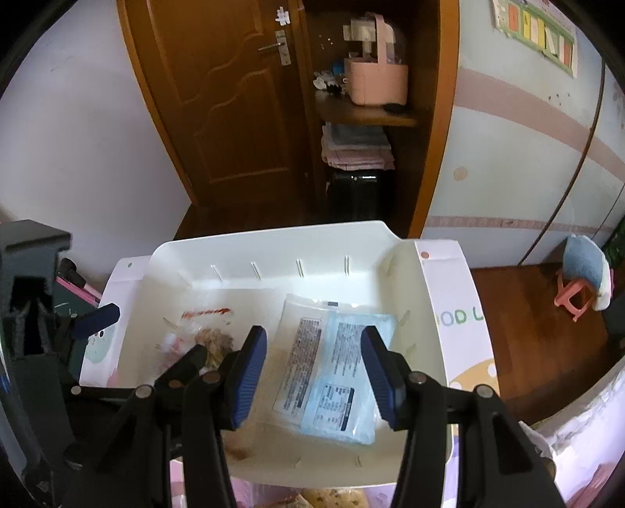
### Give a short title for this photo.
Gripper Over a White Bin

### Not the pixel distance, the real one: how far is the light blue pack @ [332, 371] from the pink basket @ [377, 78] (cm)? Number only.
73.1

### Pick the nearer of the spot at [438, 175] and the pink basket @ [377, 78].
pink basket @ [377, 78]

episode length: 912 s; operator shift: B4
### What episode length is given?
The episode length is 912 s.

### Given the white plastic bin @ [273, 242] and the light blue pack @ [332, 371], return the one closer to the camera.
light blue pack

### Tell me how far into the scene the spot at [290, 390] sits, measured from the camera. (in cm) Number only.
21.2

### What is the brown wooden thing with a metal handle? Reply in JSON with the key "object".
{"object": "door"}

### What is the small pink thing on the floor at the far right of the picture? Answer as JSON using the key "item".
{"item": "stool"}

